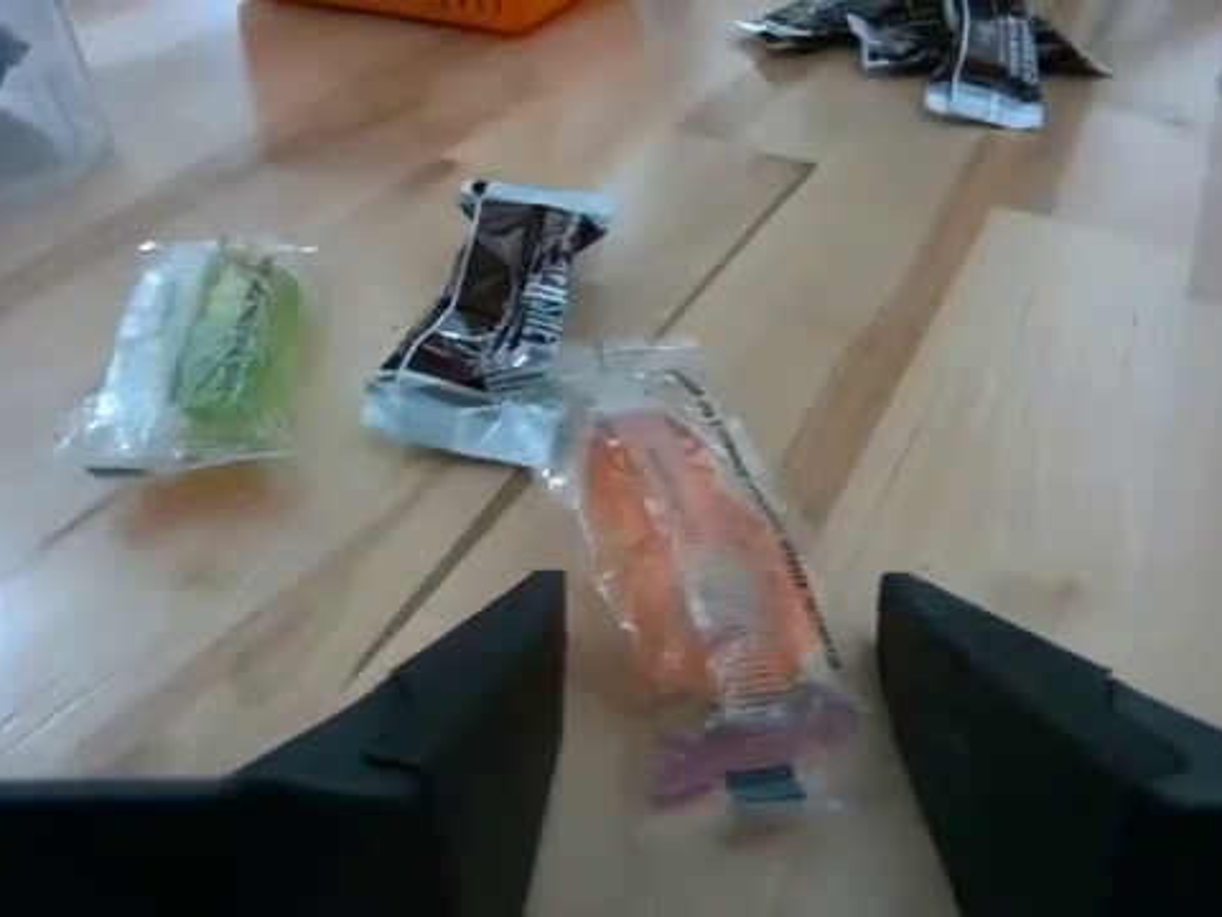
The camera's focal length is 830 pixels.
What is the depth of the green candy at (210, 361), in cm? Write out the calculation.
Actual size ≈ 3.1 cm
Edges: (114, 351), (299, 372)
Size in the image = √((299 − 114)² + (372 − 351)²) = 186 px
Distance from the camera = focal length × actual size / size in the image = 830 × 3.1 / 186 = 13.8 cm
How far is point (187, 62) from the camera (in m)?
0.257
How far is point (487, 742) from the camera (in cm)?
6.9
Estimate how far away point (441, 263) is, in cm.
17.5
